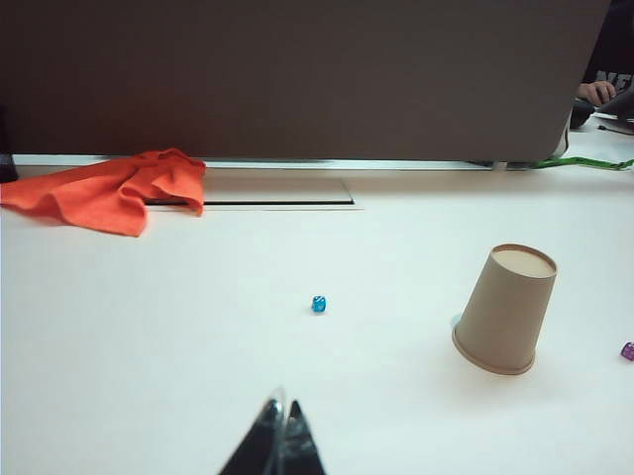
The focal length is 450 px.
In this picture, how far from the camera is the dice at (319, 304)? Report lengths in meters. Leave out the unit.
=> 0.434
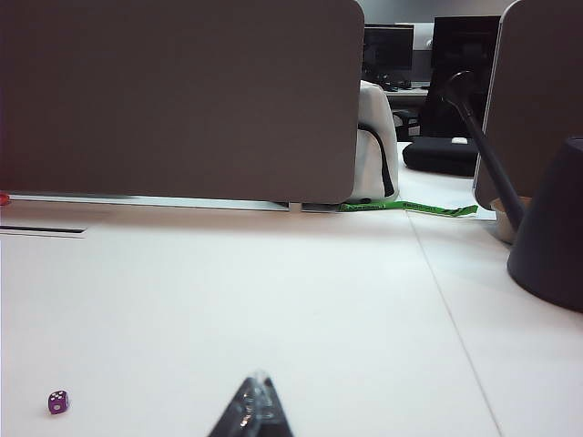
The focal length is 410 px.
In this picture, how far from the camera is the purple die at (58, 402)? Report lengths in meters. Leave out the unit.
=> 0.316
